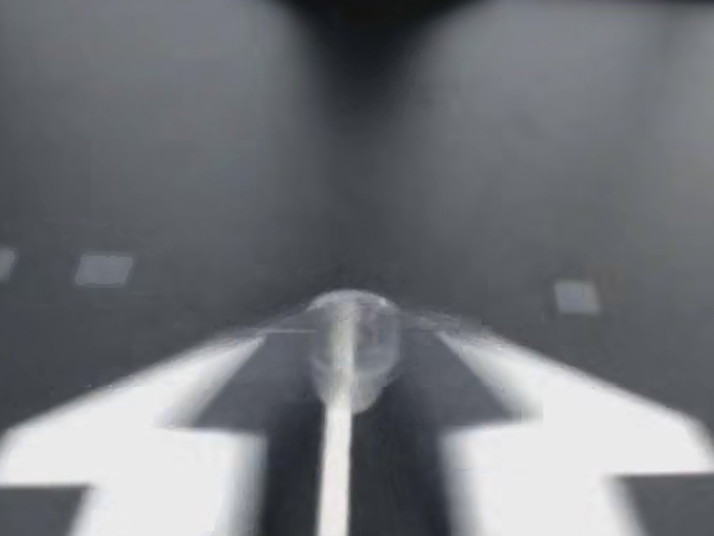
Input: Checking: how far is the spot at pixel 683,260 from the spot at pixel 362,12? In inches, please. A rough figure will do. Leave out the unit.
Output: 11
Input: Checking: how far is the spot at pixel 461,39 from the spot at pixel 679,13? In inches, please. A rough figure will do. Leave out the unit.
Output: 6
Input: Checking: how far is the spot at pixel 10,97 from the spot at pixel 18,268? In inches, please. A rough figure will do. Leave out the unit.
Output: 5
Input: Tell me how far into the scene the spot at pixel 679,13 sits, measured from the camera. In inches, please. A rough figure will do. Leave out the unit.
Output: 22
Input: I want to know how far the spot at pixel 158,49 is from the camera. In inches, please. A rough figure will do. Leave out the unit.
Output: 20
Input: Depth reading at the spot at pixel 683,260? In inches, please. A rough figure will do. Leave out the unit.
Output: 16
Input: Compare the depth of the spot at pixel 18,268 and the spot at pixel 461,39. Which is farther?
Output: spot at pixel 461,39
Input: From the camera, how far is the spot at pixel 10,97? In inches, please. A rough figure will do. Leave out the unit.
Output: 18
